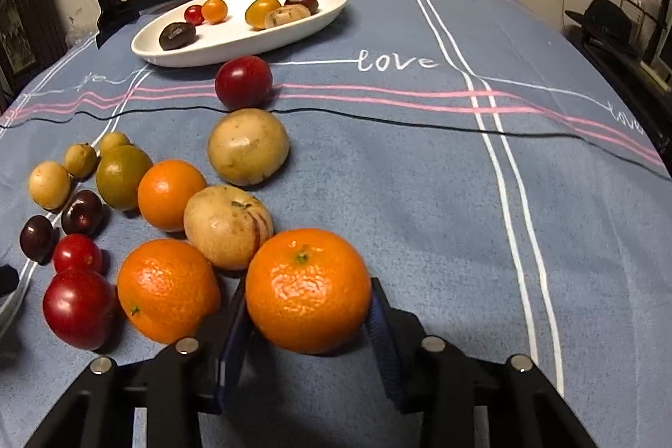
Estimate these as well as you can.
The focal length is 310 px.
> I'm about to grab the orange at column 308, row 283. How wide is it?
The orange at column 308, row 283 is roughly 4.2cm across.
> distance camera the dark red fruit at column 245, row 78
The dark red fruit at column 245, row 78 appears at a camera distance of 18.9cm.
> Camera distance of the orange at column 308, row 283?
Measured from the camera, the orange at column 308, row 283 is 9.4cm away.
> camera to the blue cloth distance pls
The distance between the camera and the blue cloth comes out to 12.5cm.
